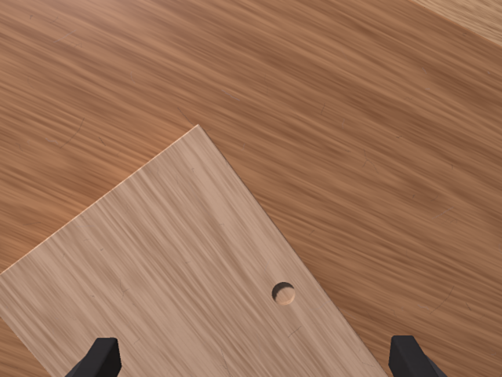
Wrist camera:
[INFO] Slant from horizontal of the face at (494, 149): 0°
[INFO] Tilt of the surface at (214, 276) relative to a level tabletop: 0°
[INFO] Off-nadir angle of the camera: 5°
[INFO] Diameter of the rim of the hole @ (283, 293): 0.4 inches
